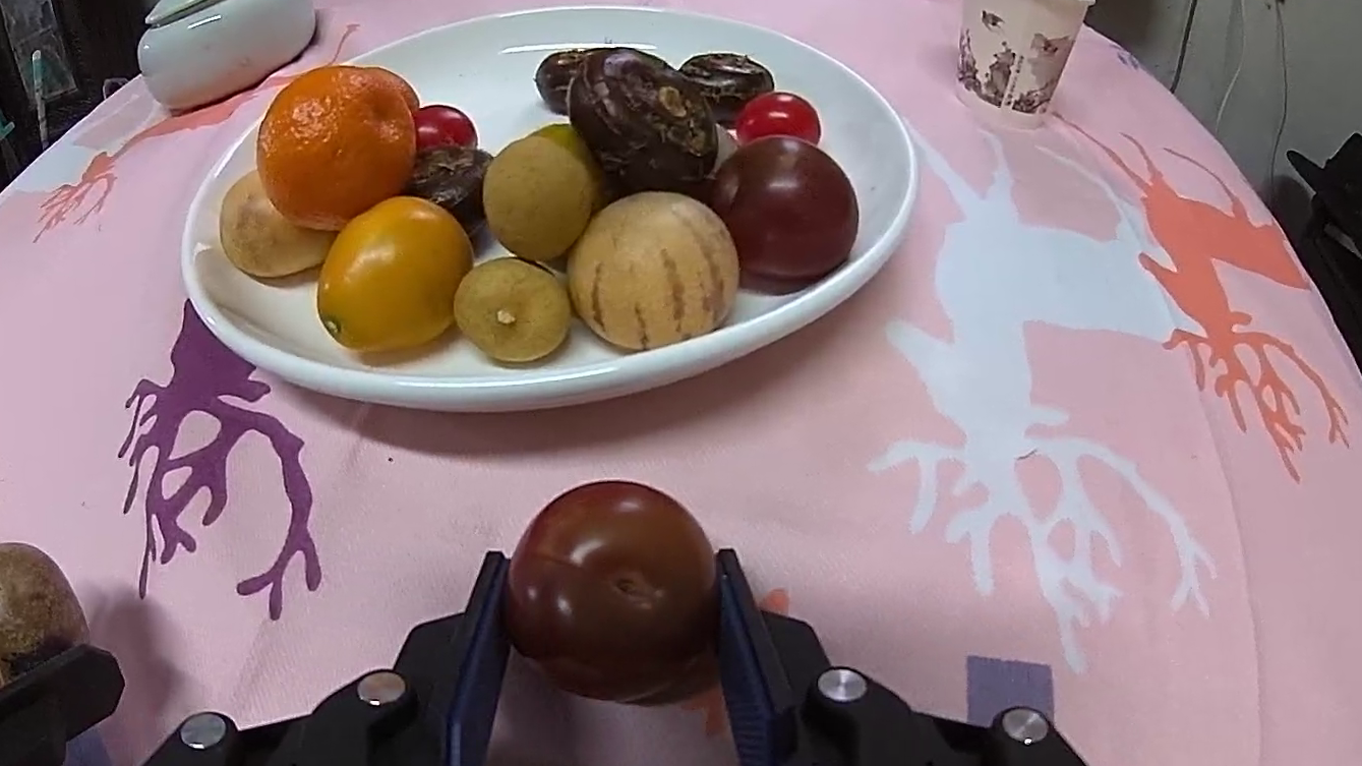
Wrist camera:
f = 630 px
The dark tomato at (610,603) is roughly 0.036 m across.
Measured from the camera, the dark tomato at (610,603) is 0.097 m away.
